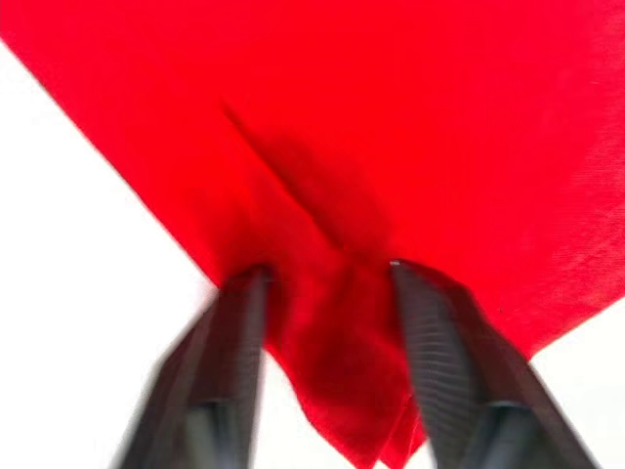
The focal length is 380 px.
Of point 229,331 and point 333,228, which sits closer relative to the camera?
point 229,331

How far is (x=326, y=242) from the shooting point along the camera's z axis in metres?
0.10

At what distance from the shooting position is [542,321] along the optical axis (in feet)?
0.35

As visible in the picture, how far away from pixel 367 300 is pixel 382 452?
3.9 centimetres

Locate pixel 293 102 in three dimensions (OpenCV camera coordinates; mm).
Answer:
(-5, -31, 92)

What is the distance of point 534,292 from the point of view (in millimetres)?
106

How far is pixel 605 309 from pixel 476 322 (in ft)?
0.23

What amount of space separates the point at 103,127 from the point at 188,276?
0.04 m

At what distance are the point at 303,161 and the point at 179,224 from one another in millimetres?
34

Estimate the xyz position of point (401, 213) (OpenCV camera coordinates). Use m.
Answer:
(0.022, -0.005, 0.098)

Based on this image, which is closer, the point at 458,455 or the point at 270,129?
the point at 458,455

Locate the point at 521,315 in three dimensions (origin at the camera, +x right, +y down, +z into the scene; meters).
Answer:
(0.057, 0.023, 0.106)

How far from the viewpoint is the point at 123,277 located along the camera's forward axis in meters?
0.10

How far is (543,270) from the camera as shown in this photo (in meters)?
0.11

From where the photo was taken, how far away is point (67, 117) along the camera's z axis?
0.320 ft

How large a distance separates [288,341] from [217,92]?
0.205 feet

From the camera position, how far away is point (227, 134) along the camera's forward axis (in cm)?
9.1

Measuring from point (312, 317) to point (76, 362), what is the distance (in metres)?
0.06

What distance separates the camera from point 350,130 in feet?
0.31

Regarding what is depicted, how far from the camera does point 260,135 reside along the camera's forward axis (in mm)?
93
